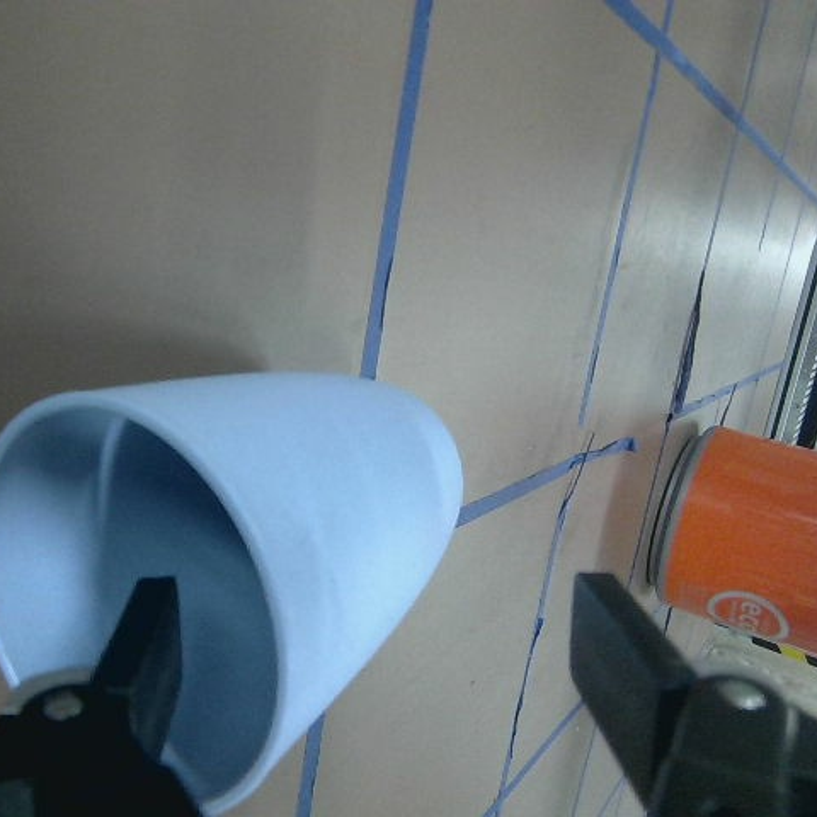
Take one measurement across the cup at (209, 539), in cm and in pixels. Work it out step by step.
Actual size ~ 8.5 cm
Edge pixels: (17, 415), (376, 647)
Size in the image = sqrt((376 - 17)**2 + (647 - 415)**2) = 427 px
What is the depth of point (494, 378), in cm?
35.6
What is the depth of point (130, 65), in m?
0.166
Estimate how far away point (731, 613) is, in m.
0.695
